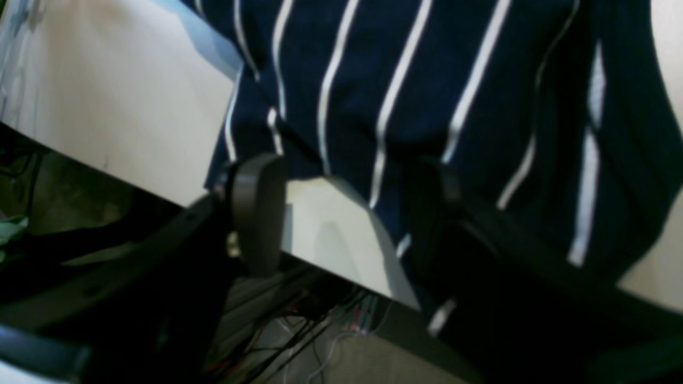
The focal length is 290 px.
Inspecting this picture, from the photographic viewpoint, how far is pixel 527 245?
64 millimetres

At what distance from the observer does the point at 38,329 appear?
0.138 ft

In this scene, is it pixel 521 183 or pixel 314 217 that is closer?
pixel 521 183

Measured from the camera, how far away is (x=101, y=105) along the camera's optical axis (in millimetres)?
231

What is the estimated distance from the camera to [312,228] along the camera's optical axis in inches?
6.22

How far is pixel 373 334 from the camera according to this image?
3.007 ft

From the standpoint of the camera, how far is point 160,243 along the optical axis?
0.067m

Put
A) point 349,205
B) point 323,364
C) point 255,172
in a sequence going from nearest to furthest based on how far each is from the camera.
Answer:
point 255,172 → point 349,205 → point 323,364

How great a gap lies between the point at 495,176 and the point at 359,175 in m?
0.053

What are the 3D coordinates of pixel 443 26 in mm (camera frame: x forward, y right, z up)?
(104, 36, 59)

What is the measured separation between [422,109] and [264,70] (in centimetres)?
7.6

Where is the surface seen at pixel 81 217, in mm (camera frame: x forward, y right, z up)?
(1539, -1385, -135)

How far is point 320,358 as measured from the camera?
99.9cm

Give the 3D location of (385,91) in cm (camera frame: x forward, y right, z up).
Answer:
(11.1, 1.6, 3.8)

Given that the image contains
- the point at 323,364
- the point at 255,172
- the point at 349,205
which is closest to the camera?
the point at 255,172

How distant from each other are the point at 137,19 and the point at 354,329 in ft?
3.094

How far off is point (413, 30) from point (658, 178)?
0.095 meters

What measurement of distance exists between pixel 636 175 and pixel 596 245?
0.026 metres

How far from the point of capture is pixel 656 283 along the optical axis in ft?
0.336

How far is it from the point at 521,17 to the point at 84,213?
2.024 m

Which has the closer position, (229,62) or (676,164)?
(676,164)

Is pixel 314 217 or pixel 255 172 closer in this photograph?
pixel 255 172

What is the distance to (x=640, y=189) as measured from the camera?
94 millimetres
